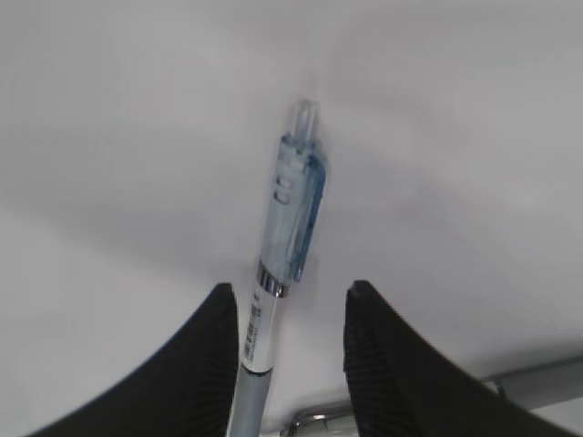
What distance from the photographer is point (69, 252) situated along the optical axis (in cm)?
16.2

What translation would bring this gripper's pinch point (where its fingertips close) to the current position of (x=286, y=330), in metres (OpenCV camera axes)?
(-0.001, 0.023, 0.046)

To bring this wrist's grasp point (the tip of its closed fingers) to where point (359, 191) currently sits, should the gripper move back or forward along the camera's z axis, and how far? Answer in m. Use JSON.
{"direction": "forward", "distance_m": 0.025}

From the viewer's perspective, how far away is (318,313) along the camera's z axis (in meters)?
0.163

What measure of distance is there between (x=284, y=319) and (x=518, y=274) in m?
0.082

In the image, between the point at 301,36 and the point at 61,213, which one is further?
the point at 61,213

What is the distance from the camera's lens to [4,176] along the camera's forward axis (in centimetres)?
15.3

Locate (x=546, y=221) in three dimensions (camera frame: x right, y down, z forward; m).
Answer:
(0.081, 0.007, 0.144)

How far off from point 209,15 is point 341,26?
3.8 centimetres

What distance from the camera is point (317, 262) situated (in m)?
0.155

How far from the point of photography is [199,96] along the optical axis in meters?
0.139

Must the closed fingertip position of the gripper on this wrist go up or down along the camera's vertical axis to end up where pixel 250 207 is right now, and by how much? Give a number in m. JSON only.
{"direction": "up", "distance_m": 0.023}

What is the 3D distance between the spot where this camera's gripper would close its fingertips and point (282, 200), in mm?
32

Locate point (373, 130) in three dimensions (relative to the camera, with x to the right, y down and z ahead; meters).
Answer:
(0.025, -0.022, 0.139)

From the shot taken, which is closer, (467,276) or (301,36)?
(301,36)

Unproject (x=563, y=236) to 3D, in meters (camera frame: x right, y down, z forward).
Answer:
(0.087, 0.011, 0.145)

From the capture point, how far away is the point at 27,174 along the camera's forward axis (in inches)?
5.99

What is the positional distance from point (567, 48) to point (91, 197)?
0.508 ft

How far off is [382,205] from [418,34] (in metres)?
0.053

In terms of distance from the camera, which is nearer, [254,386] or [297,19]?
[297,19]

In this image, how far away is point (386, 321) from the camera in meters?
0.094

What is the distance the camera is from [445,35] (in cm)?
12.8

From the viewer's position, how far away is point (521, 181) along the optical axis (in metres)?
0.141

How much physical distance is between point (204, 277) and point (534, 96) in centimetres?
12.2

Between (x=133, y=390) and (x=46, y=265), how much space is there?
11.3 cm
